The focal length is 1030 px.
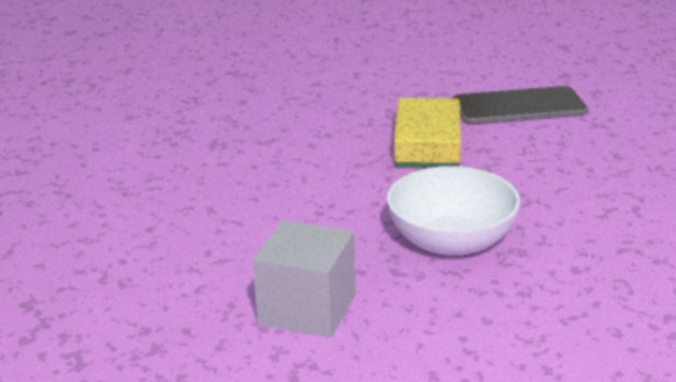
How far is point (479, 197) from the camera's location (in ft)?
3.103

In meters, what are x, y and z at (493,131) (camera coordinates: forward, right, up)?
(1.109, 0.167, 0.064)

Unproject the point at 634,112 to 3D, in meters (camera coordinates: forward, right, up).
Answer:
(1.142, 0.332, 0.088)

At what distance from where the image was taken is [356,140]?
43.26 inches

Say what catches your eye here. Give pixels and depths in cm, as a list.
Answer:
- bowl [453,209]: 95.0 cm
- sponge [426,132]: 103.7 cm

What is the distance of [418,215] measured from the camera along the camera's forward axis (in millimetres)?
941

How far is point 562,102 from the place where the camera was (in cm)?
115.1

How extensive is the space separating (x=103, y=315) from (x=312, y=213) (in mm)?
222

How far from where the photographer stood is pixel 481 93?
1177mm

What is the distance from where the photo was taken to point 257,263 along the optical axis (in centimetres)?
79.0

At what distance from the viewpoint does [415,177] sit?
0.943 metres

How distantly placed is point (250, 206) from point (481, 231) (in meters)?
0.240

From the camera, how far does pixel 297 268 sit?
779mm
